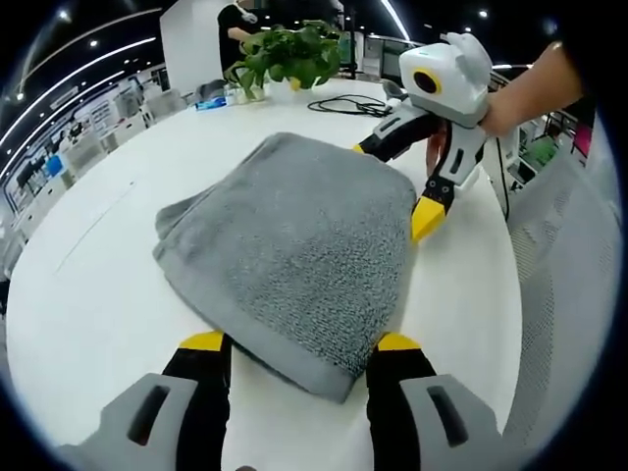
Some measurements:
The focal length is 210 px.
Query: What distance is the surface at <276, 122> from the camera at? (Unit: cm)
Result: 41.8 cm
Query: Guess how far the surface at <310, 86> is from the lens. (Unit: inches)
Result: 19.9 in
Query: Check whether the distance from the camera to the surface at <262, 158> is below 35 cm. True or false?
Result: true
